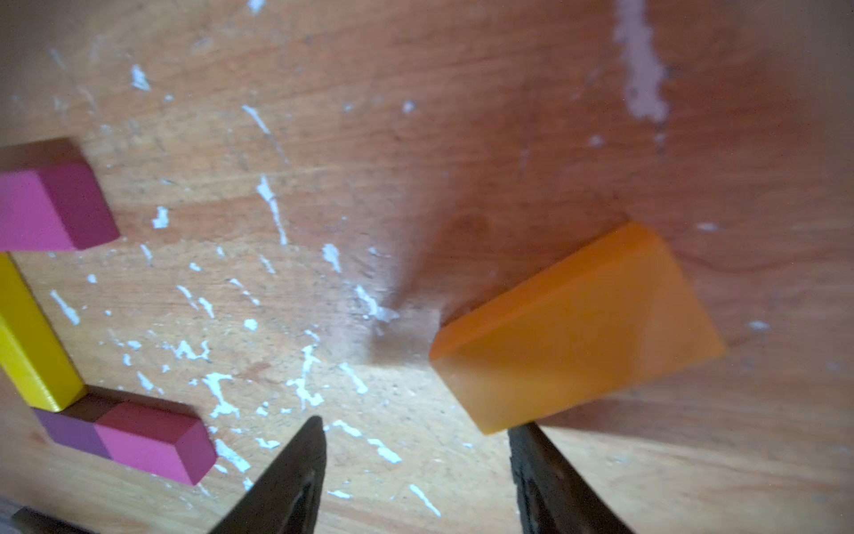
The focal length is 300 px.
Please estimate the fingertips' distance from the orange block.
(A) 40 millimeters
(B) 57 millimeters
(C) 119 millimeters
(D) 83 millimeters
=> (B) 57 millimeters
